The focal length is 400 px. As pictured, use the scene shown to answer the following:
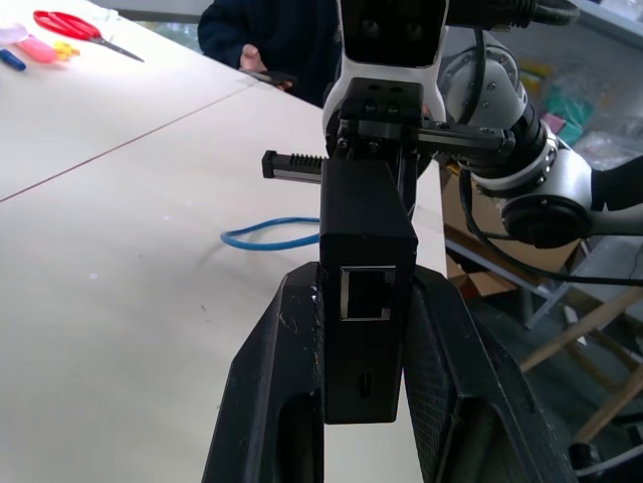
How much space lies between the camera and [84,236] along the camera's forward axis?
28.2cm

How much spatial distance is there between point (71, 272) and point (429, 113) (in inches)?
9.33

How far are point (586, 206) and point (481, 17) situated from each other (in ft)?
0.65

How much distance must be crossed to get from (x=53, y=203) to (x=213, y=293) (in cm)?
14.0

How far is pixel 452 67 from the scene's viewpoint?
0.789ft

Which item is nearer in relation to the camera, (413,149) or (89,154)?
(413,149)

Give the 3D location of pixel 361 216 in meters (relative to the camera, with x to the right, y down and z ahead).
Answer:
(0.009, -0.006, 0.088)

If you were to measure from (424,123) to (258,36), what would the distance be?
0.85 metres

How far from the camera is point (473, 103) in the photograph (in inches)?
9.48

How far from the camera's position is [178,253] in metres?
0.30

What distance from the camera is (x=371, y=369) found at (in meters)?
0.09

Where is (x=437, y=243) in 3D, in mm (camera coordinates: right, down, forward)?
(141, -4, 480)

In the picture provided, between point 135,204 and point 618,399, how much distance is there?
52.02 inches

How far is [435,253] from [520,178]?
17.8 cm

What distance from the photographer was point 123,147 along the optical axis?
0.39 m

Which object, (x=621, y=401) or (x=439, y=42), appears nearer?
(x=439, y=42)

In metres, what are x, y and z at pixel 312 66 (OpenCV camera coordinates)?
(-0.017, -0.407, 0.896)

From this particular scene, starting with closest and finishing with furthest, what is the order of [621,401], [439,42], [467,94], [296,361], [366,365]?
[296,361] → [366,365] → [439,42] → [467,94] → [621,401]

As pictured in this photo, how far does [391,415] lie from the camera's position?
103 mm

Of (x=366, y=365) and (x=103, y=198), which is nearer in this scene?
(x=366, y=365)

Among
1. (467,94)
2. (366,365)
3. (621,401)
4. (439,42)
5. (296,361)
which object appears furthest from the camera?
(621,401)

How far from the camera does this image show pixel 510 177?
0.950 ft

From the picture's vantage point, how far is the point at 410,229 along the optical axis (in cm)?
8.4
